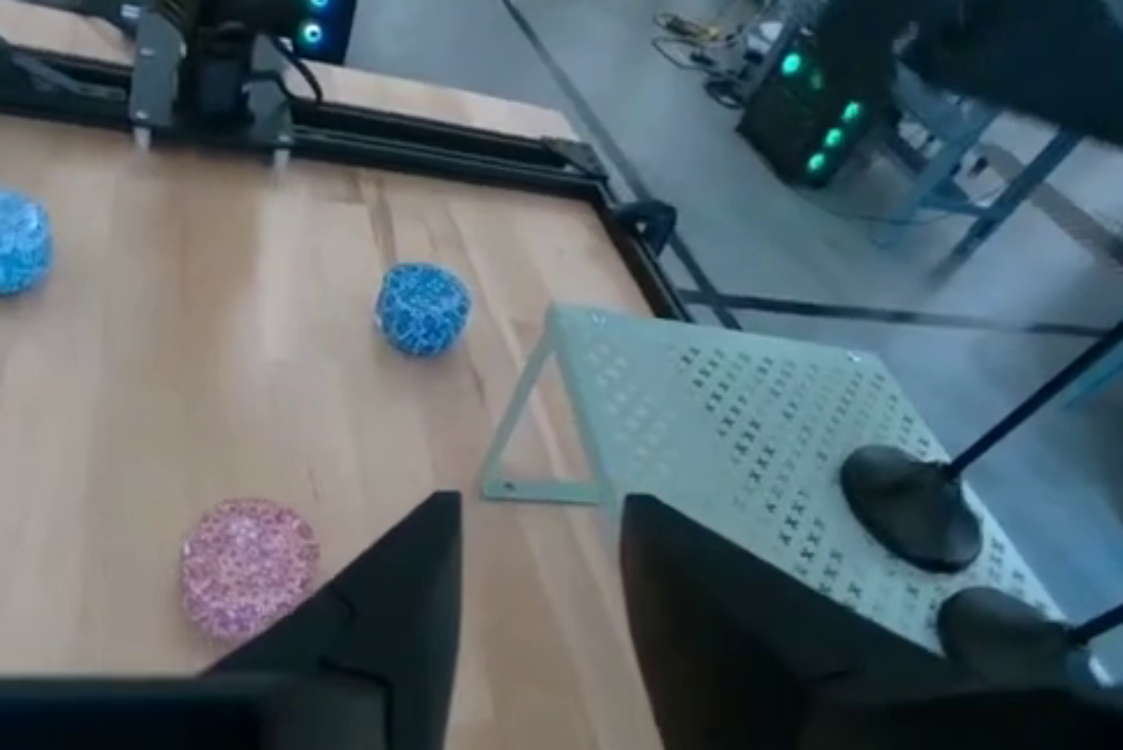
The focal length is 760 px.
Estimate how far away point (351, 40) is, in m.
2.896
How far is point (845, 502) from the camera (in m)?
0.347
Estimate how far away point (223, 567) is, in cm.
33.2
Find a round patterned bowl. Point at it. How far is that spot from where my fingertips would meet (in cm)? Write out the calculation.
Where the fingertips would meet: at (552, 524), depth ~ 10.9 cm
Round patterned bowl: at (247, 567), depth ~ 33.4 cm
Forward = object depth - fingertip depth = 33.4 - 10.9 = 22.5 cm
Right of the fingertips ~ -11.4 cm
Down from the fingertips ~ 5.8 cm
Total distance = sqrt(forward**2 + right**2 + down**2) = sqrt(22.5**2 + (-11.4)**2 + 5.8**2) = 25.9 cm
